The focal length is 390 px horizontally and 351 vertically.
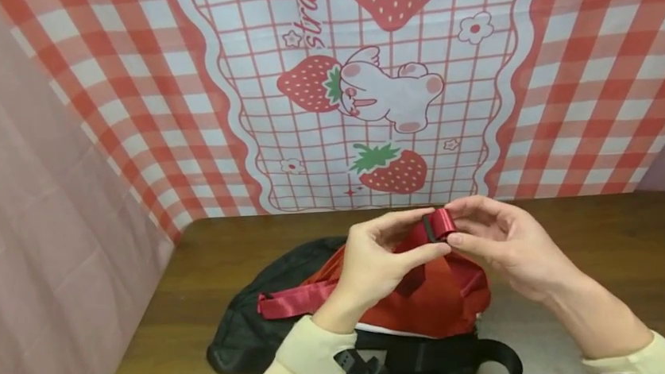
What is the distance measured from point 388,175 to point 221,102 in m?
0.338

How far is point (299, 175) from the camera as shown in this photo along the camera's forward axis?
0.755 meters

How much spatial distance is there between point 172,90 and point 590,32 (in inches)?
24.51

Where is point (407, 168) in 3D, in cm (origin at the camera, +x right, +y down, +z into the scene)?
(14.0, -3.7, 72.6)

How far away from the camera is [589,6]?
515 millimetres

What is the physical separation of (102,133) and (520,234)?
0.628 meters

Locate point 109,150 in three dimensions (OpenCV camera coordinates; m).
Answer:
(-0.375, -0.068, 0.640)

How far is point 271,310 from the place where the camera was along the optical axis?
0.624 meters

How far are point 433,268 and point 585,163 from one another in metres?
0.372

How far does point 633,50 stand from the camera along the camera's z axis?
55.9 cm

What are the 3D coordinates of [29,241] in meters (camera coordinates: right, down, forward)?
(-0.396, 0.079, 0.495)

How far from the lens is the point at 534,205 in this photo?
770 mm

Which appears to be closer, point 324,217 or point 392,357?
point 392,357

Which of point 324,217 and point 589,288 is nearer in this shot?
point 589,288

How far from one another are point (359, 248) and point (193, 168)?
0.470 m

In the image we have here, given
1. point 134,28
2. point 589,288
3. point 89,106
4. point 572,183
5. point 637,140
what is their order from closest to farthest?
point 589,288 < point 134,28 < point 89,106 < point 637,140 < point 572,183

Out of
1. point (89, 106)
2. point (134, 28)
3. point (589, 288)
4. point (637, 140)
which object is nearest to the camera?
point (589, 288)

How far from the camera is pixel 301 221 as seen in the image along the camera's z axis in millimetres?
860

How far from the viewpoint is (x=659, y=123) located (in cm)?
64.0

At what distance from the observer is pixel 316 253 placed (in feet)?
2.494

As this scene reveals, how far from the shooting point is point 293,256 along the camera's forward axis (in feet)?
2.387

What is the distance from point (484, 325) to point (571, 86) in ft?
1.414

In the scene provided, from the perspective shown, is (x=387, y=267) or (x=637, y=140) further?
(x=637, y=140)
